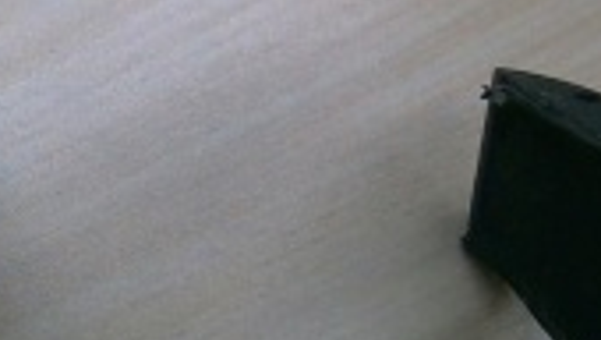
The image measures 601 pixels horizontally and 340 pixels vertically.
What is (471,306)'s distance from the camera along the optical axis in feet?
0.35

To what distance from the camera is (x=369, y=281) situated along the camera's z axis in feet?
0.34

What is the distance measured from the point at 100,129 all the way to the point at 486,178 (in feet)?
0.16

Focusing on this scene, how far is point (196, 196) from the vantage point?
0.10 m

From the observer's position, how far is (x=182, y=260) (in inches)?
3.95

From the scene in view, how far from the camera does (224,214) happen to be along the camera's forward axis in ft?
0.34

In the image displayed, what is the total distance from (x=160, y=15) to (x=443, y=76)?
0.04 m

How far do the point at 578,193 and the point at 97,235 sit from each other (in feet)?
0.18

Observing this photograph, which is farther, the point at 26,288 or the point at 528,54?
the point at 528,54

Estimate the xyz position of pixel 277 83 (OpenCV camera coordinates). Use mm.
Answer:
(-4, -13, 113)

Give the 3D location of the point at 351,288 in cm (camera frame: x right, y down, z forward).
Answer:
(0.6, 1.5, 10.4)

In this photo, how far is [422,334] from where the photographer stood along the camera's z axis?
10.4 cm

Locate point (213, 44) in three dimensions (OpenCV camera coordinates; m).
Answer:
(-0.013, -0.019, 0.114)

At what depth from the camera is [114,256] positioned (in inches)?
3.89

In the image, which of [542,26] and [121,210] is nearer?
[121,210]

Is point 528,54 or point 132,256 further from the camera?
point 528,54

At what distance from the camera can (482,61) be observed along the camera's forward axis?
12.1cm

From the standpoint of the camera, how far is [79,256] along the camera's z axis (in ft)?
0.32

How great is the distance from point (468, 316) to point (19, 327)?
0.06 m

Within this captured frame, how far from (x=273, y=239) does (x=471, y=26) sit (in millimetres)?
47

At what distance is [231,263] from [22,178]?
0.099 ft
